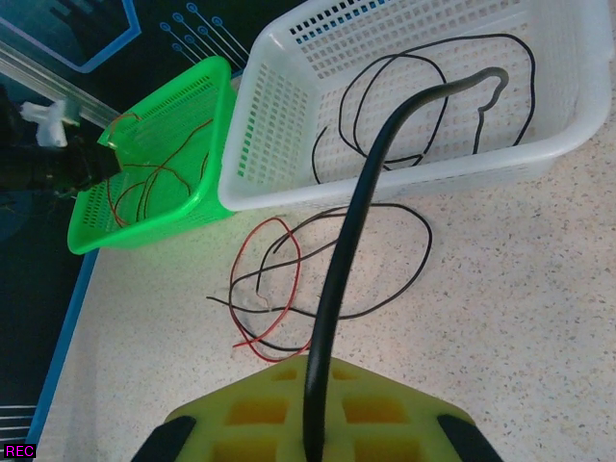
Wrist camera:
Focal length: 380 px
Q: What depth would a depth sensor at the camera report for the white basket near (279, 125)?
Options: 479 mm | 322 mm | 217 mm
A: 479 mm
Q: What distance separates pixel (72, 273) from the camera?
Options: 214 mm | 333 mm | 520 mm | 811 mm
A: 811 mm
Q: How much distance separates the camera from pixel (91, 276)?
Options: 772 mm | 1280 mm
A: 772 mm
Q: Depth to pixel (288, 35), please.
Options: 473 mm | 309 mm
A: 473 mm
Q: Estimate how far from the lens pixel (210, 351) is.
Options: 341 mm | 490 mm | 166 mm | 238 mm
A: 490 mm
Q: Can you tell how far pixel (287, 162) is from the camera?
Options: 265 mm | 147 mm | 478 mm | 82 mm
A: 478 mm
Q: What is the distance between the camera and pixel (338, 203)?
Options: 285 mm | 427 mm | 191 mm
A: 427 mm
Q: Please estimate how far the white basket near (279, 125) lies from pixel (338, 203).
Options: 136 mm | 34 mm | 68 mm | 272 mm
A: 136 mm
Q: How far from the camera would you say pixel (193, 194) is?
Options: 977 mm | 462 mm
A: 462 mm
